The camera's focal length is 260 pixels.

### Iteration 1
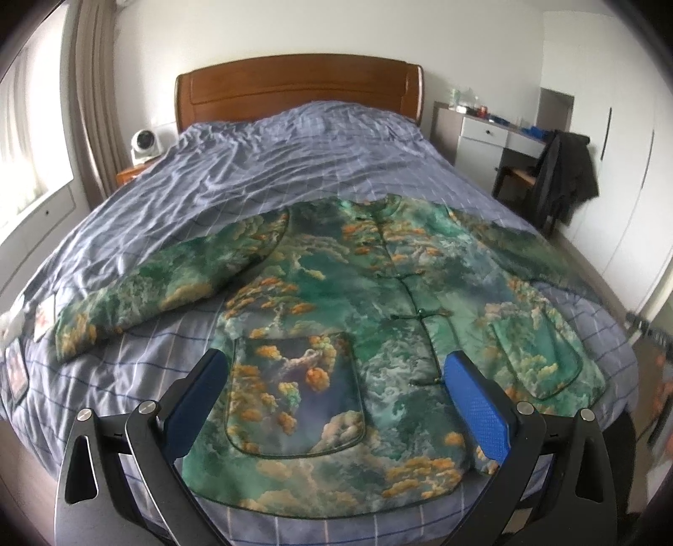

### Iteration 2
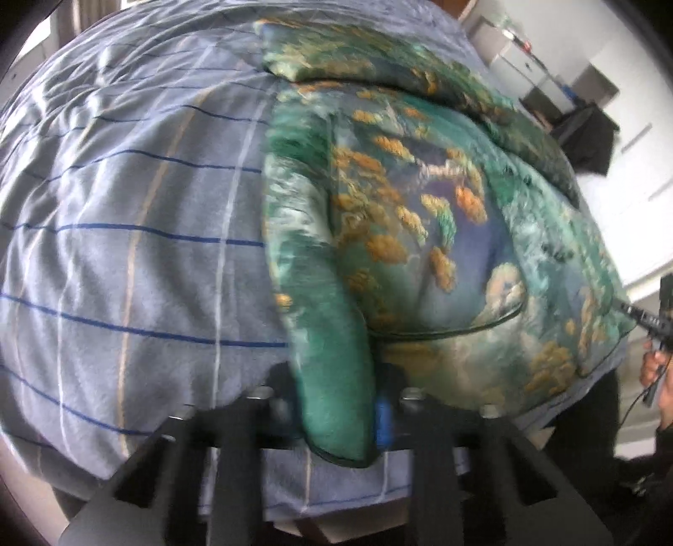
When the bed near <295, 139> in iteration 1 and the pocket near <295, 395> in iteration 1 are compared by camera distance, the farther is the bed.
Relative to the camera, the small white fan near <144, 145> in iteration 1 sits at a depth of 58.0 inches.
